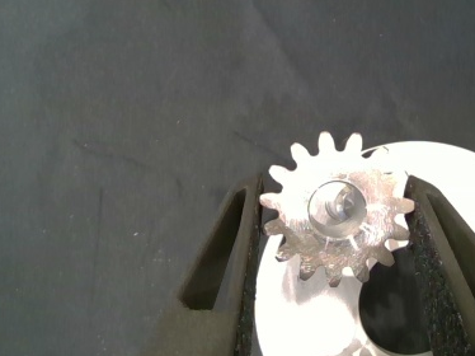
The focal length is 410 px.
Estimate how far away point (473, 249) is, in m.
0.094
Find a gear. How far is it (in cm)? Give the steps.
Location: (337, 202)
Edge pixels: (272, 235), (400, 185)
Apparent size = √((400 - 272)² + (235 - 185)²) = 137 px
True size ≈ 3.7 cm
Distance = focal length × true size / apparent size = 410 × 3.7 / 137 = 11.1 cm
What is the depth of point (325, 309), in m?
0.175
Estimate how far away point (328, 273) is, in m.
0.112
